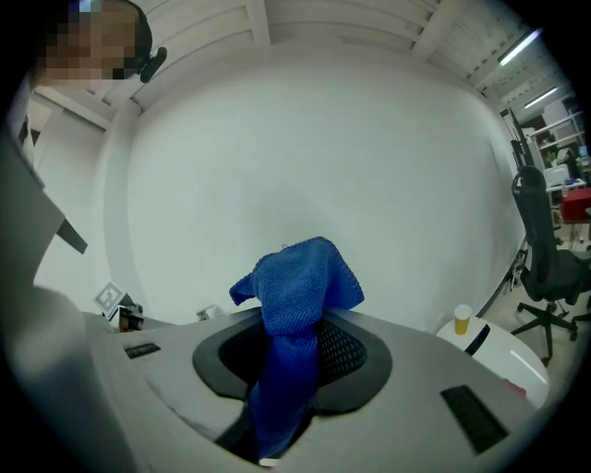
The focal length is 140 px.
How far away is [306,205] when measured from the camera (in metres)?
0.686

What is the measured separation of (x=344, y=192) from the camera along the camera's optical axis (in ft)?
2.260

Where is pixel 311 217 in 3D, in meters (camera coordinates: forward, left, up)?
(0.684, -0.080, 0.086)

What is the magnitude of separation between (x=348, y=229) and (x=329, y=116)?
2.320 feet

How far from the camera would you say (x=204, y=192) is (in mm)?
683

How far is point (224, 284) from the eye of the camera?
679 mm

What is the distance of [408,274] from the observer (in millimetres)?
677

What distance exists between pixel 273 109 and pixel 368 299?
1274mm

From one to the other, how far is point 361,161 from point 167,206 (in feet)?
3.913

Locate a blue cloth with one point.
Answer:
(295, 286)

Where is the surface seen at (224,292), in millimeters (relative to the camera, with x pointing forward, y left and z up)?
(679, 382, -312)

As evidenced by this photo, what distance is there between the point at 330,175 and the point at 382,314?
2.775ft

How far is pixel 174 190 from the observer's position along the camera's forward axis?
2.242 ft

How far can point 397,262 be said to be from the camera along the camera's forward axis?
0.679 meters

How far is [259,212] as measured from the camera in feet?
2.240
